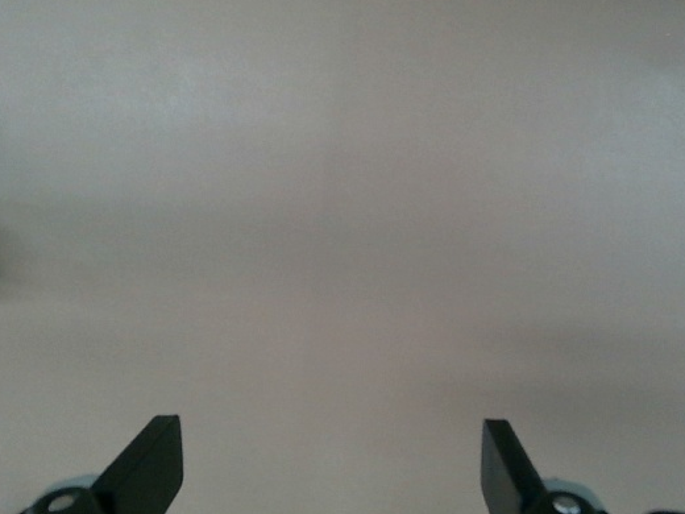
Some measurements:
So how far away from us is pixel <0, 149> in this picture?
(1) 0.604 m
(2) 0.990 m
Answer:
(1)
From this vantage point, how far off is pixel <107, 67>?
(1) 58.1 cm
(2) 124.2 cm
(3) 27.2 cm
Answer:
(1)
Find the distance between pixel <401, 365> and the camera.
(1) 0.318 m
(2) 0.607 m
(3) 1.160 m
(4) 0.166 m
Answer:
(2)
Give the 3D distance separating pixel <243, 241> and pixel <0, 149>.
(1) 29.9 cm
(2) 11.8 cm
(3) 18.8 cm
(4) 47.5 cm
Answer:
(1)
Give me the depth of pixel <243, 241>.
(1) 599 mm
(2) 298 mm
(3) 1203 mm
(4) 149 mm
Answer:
(1)
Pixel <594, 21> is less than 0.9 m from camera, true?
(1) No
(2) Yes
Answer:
(2)
